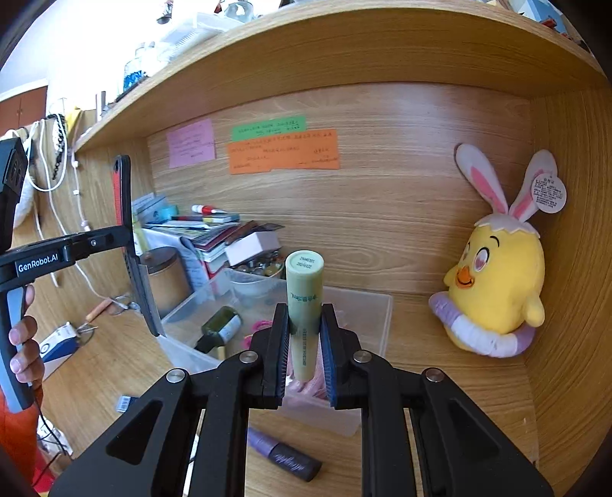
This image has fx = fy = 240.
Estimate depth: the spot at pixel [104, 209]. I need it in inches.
15.1 in
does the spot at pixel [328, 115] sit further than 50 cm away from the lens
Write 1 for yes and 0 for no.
0
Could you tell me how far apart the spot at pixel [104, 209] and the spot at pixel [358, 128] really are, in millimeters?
536 mm
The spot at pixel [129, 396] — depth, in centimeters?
21.6 cm
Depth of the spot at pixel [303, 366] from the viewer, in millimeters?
125 mm
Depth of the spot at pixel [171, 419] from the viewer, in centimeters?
4.3 cm
